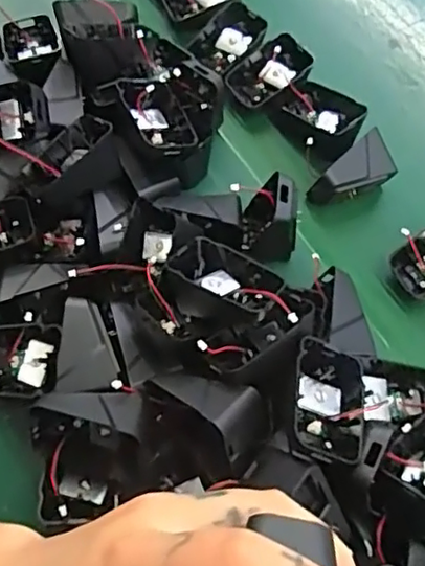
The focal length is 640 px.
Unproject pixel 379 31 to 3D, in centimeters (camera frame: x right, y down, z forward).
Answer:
(16.1, -24.3, 59.3)

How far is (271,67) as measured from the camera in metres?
0.527

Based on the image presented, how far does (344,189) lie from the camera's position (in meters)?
0.476

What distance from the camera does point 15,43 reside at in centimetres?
53.2

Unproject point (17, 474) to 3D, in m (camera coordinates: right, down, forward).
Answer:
(-0.122, 0.118, 0.410)

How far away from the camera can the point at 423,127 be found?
54.5cm

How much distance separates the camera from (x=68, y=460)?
384mm

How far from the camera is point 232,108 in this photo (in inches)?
21.21

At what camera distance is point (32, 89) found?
16.53 inches

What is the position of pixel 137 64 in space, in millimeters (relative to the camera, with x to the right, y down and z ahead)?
(-60, -179, 505)

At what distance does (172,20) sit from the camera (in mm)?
570

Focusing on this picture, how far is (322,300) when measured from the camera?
416mm

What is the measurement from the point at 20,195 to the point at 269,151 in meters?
0.206
